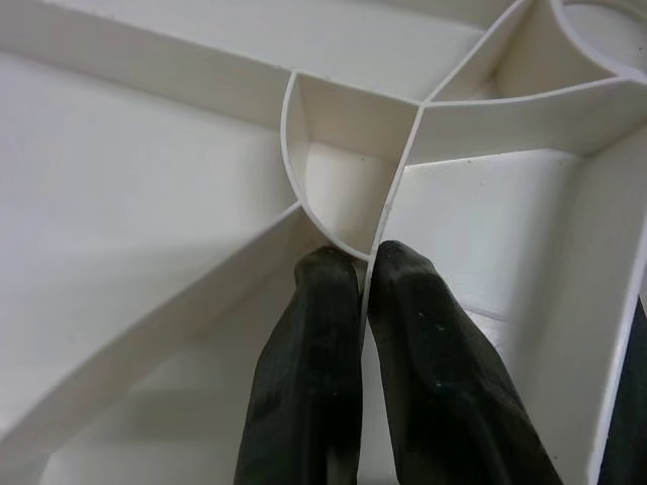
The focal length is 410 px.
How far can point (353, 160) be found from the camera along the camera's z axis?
0.12 m

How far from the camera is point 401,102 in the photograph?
10.2 centimetres

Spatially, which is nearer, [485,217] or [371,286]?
[371,286]

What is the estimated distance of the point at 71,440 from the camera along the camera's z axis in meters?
0.10

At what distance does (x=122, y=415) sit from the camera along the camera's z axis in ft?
0.34

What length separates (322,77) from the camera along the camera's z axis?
0.335 ft

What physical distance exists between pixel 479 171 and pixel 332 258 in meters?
0.06

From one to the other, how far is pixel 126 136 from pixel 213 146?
0.099 feet

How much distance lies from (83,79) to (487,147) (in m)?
0.14

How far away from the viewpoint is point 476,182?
0.12 m

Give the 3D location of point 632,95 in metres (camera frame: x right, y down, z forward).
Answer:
(0.073, -0.035, 0.096)

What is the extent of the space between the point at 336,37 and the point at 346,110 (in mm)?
40

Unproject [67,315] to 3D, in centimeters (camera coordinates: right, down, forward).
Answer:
(-7.1, 2.0, 11.1)

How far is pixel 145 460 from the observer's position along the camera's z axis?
0.10 m

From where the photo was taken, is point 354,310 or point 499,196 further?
point 499,196

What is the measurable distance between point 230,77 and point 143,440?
0.10 metres

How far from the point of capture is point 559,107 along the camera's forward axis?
0.342 ft

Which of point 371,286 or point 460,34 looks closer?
point 371,286

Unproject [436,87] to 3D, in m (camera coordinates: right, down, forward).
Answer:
(0.034, -0.047, 0.125)

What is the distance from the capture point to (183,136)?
0.13 m

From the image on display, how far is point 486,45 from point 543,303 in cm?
7.5
